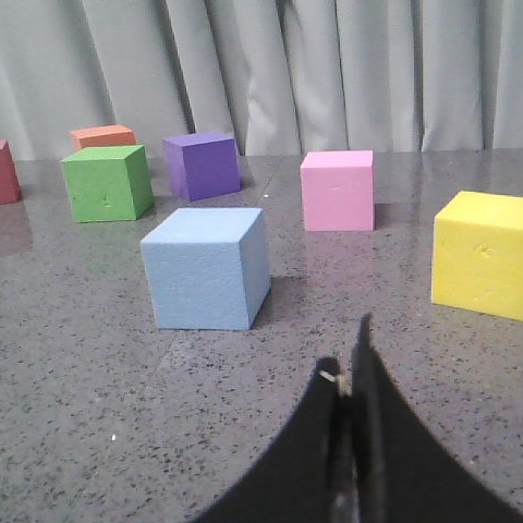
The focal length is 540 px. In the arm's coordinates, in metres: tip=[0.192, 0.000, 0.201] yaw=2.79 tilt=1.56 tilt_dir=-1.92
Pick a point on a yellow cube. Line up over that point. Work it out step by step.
Yellow cube: pixel (494, 254)
Where the gripper would land: below the picture
Error right in the picture ≈ 0.083 m
Error up in the picture ≈ 0.200 m
Picture right, in the arm's axes = (cos(yaw), sin(yaw)) = (cos(2.79), sin(2.79)) = (-0.939, 0.344)
Picture up, in the arm's axes = (-sin(yaw), cos(yaw)) = (-0.344, -0.939)
Move = error right * picture right + error up * picture up = 0.083 * (-0.939, 0.344) + 0.200 * (-0.344, -0.939) = (-0.147, -0.159) m
Goal = tip + move = (0.192, 0.000) + (-0.147, -0.159) = (0.045, -0.159) m
Distance to move = sqrt((-0.147)^2 + (-0.159)^2) = 0.217 m
Lined up to begin with (within 0.02 m)? 0.217 >= 0.02, so no
